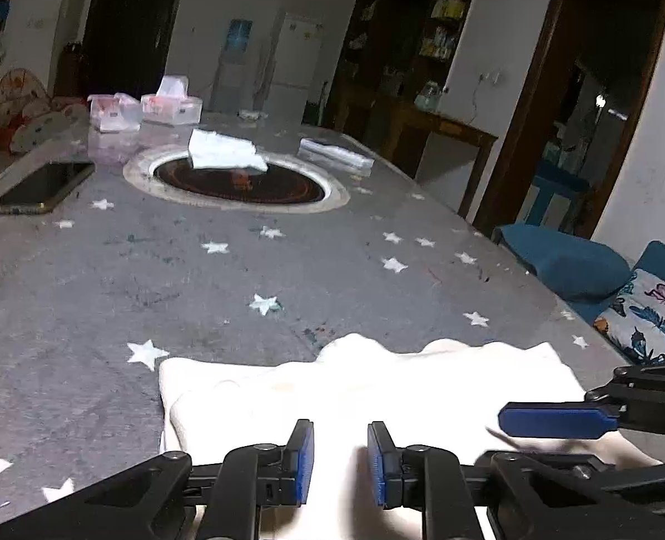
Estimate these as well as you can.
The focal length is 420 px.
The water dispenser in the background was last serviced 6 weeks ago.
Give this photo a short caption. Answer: Gripper over a star-patterned table
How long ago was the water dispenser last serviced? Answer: 6 weeks ago
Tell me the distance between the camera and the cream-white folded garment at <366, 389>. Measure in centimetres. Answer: Roughly 20.1 centimetres
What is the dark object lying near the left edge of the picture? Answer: It is a phone lying flat.
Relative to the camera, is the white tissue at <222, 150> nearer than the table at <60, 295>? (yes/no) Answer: No
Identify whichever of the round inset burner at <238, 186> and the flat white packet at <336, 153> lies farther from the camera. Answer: The flat white packet
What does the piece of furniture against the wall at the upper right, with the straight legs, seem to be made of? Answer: Brown wood
